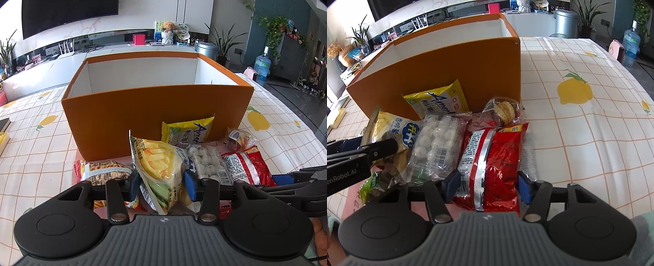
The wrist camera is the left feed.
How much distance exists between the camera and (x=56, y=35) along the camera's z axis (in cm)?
113.9

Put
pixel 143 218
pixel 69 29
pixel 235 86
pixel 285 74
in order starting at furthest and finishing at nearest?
1. pixel 285 74
2. pixel 69 29
3. pixel 235 86
4. pixel 143 218

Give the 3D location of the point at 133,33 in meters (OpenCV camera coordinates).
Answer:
(-0.374, -1.245, 1.501)

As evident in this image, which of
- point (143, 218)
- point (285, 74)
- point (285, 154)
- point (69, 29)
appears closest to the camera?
point (143, 218)

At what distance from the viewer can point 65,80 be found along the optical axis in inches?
53.53

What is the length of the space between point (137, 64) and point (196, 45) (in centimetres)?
149.8

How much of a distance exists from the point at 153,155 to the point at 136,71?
0.28 meters

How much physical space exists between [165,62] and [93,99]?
10.28 inches

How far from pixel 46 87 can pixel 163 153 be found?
74.72 inches

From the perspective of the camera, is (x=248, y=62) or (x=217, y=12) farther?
(x=248, y=62)

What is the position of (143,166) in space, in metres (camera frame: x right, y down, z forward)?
(-0.020, 0.029, 0.144)

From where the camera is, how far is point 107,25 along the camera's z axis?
1307 millimetres

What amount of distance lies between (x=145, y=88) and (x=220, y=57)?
2048mm

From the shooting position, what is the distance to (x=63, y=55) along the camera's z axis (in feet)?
4.03

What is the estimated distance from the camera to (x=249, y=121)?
345 millimetres

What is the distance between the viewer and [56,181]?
0.19 meters

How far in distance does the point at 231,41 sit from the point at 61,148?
2365 millimetres

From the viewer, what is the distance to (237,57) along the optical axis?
2.03 m

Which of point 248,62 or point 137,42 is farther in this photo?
point 248,62

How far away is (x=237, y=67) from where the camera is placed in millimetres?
2138

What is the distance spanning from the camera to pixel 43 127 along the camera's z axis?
0.916 feet

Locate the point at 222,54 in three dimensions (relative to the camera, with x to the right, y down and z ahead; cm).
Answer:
(80.5, -114.1, 175.4)

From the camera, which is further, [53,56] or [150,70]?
[53,56]
